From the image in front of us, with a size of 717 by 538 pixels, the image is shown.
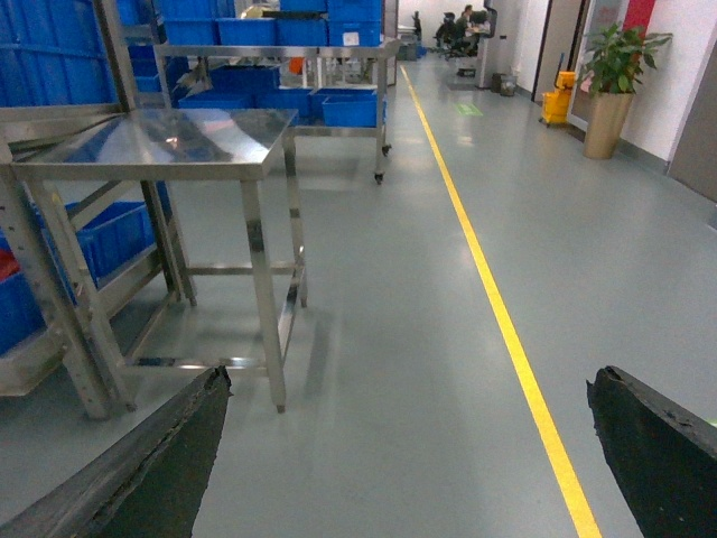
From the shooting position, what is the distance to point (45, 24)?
1204 millimetres

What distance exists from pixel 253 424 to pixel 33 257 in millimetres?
722

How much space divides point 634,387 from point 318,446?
1286 millimetres

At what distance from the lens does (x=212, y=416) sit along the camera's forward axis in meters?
0.09

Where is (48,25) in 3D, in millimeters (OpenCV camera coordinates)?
(-859, -690, 1217)

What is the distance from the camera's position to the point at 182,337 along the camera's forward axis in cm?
170.4

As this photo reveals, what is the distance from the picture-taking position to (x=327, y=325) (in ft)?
5.82

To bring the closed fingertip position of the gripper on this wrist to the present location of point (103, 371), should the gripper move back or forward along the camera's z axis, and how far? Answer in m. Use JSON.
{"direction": "forward", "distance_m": 1.244}

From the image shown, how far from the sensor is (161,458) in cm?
7.2

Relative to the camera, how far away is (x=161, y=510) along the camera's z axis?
0.241 ft

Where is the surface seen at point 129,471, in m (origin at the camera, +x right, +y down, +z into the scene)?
(-0.036, 0.029, 0.068)

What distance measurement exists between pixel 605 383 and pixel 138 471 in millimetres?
91

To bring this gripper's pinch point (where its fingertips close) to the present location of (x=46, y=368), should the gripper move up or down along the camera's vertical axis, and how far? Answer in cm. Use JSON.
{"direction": "down", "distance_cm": 20.4}

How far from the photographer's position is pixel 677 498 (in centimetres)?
7.7

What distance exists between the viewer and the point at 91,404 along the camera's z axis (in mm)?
1301

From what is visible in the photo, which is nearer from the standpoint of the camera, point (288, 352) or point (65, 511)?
point (65, 511)

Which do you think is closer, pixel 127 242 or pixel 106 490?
pixel 106 490

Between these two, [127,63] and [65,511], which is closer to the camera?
[65,511]

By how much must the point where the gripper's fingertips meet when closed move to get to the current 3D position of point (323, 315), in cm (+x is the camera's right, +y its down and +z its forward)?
(-18.4, 12.5, 173.4)

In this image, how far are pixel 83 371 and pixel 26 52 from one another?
844 millimetres

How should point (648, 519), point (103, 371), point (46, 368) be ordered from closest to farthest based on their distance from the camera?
point (648, 519) → point (46, 368) → point (103, 371)

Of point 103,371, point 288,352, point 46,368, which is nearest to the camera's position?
point 46,368

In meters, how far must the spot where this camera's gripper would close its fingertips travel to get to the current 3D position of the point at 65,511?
0.07

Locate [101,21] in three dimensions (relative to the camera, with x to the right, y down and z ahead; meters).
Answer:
(-0.790, -0.771, 1.338)

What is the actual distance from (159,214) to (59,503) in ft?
5.76

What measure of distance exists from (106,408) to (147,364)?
0.20 m

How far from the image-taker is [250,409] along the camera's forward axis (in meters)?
1.40
